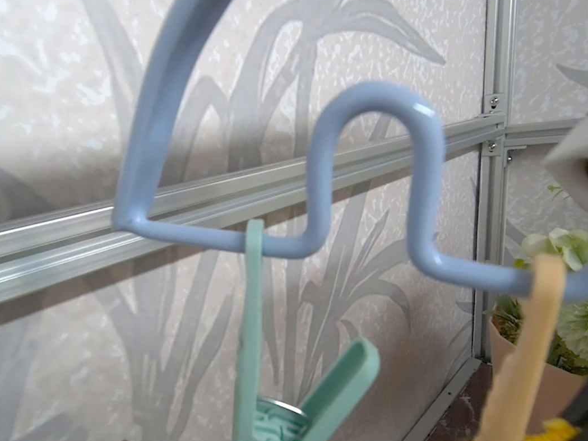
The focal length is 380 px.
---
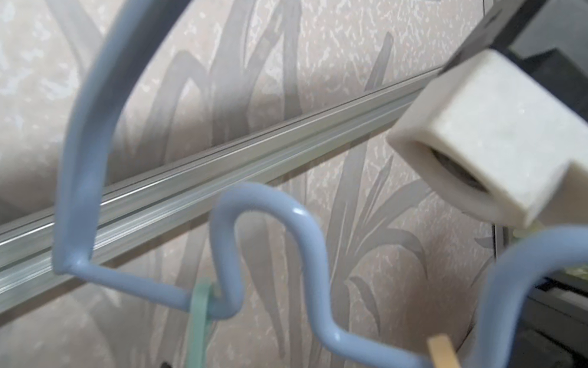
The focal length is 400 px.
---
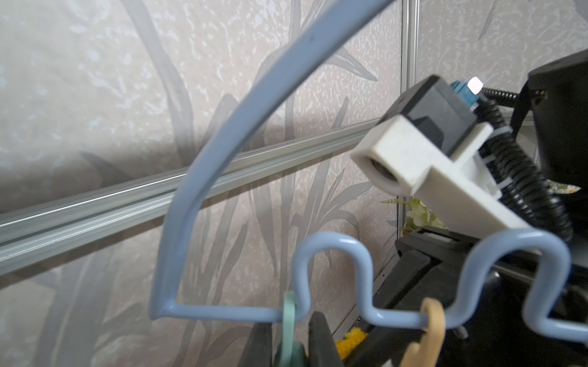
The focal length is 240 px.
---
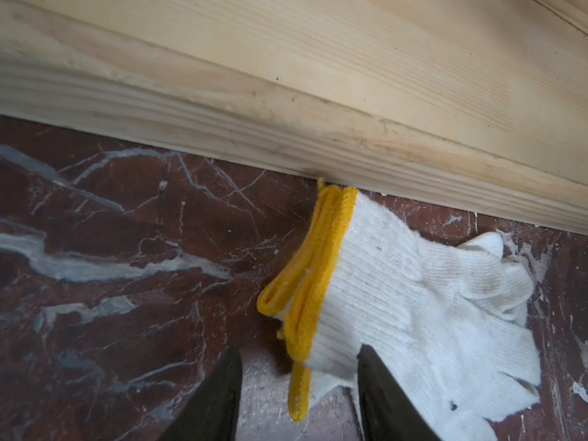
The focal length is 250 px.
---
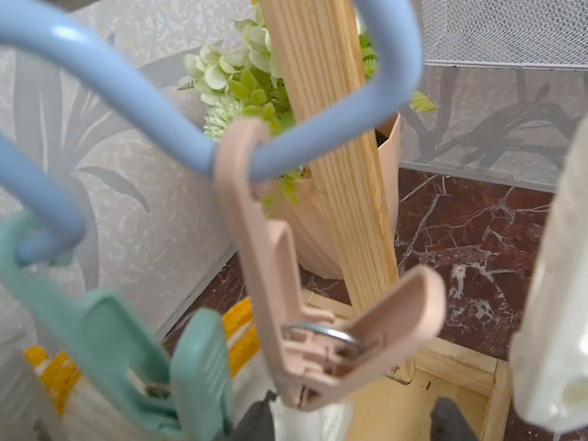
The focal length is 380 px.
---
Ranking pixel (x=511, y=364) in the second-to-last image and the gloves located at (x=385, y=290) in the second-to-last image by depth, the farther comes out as pixel (x=511, y=364) in the second-to-last image.
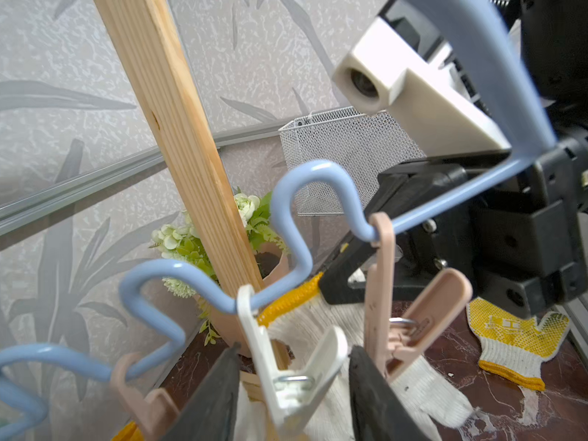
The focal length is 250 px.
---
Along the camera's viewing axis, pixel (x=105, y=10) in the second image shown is 23.1 centimeters out.
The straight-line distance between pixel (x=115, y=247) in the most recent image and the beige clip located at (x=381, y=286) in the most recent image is 52.8 centimeters.
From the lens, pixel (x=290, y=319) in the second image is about 37.7 centimeters away.
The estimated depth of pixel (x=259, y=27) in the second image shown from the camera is 31.9 centimeters.
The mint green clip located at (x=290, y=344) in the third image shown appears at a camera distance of 7.3 centimeters.
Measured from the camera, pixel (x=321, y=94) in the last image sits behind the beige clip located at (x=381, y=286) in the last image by 42.4 centimeters.
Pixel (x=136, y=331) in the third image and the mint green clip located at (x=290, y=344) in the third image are 25.1 centimeters apart.
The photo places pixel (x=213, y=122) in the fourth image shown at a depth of 10.2 centimeters.
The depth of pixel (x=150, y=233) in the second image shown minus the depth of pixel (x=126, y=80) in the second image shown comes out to 14.3 centimeters.
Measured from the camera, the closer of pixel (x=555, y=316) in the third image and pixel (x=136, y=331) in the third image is pixel (x=555, y=316) in the third image.
